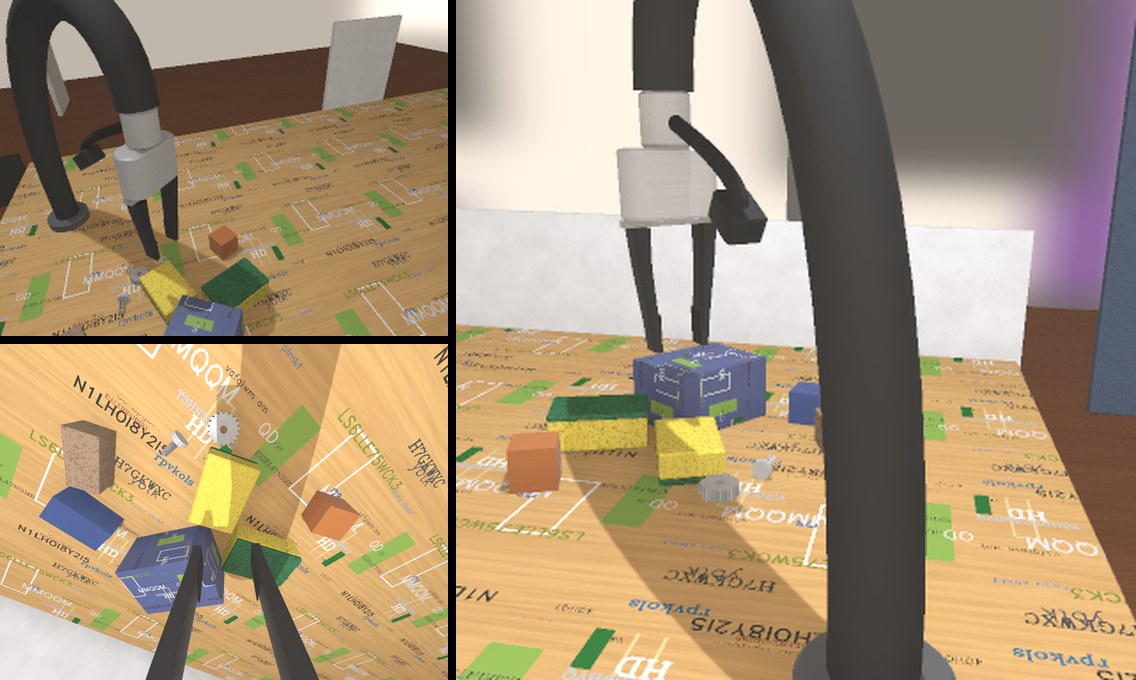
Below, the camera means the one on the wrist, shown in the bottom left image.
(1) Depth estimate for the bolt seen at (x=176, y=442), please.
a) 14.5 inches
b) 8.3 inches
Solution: b
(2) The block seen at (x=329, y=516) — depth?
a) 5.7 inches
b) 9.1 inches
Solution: b
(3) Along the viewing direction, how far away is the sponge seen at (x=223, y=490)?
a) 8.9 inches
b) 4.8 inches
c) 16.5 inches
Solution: a
